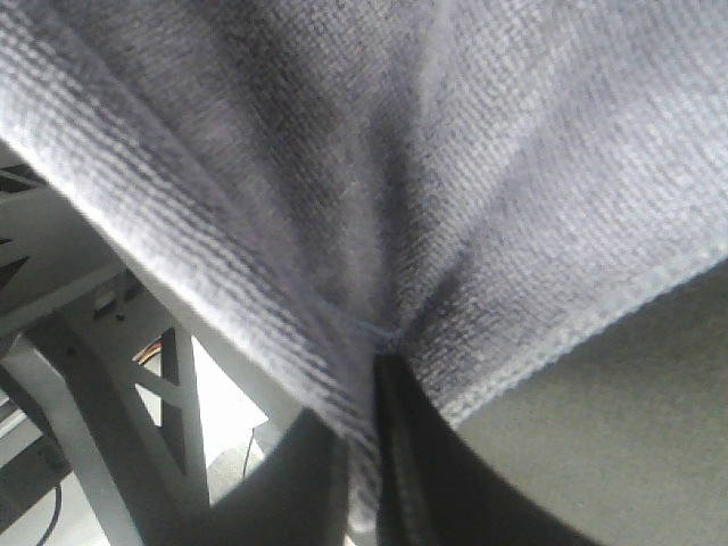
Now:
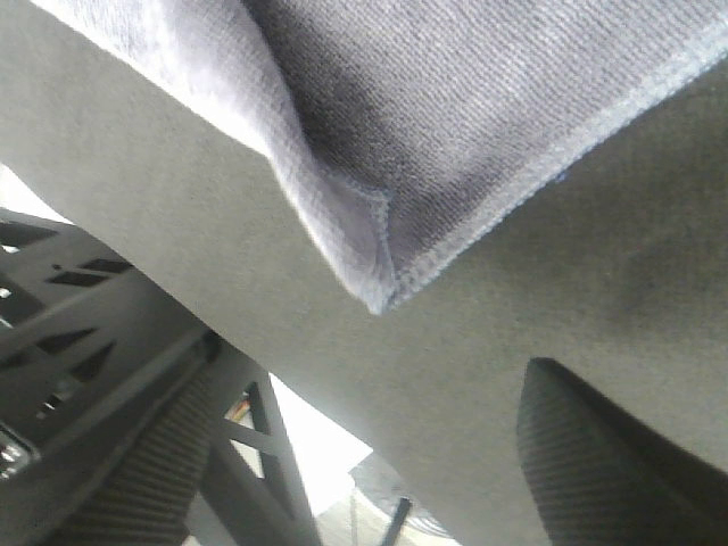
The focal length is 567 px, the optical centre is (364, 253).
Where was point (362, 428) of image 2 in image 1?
[274, 411]
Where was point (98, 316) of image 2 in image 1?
[14, 228]
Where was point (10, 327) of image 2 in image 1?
out of view
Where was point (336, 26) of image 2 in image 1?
out of view
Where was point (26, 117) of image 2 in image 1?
out of view
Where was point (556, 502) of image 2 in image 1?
on the gripper
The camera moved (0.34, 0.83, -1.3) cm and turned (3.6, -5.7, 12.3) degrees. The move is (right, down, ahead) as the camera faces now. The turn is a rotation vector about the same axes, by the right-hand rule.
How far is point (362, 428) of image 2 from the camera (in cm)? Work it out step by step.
In image 1: (274, 411)
Lens distortion: small
Without the rotation = (274, 411) rotated by (-3.6, 5.7, -12.3) degrees = (369, 458)
Parallax in y = 458 - 428 = 30 px
Pixels from centre = 458 - 253 = 205 px
Depth = (focal length × move down - pixels from centre × move ahead) / parallax = (567 × 0.83 - 205 × (-1.3)) / 30 = (470.61 - (-266.5)) / 30 = 737.11 / 30 = 24.6 cm
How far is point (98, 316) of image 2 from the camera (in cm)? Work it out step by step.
In image 1: (14, 228)
Lens distortion: small
Without the rotation = (14, 228) rotated by (-3.6, 5.7, -12.3) degrees = (93, 329)
Parallax in y = 329 - 316 = 13 px
Pixels from centre = 329 - 253 = 76 px
Depth = (focal length × move down - pixels from centre × move ahead) / parallax = (567 × 0.83 - 76 × (-1.3)) / 13 = (470.61 - (-98.8)) / 13 = 569.41 / 13 = 43.8 cm
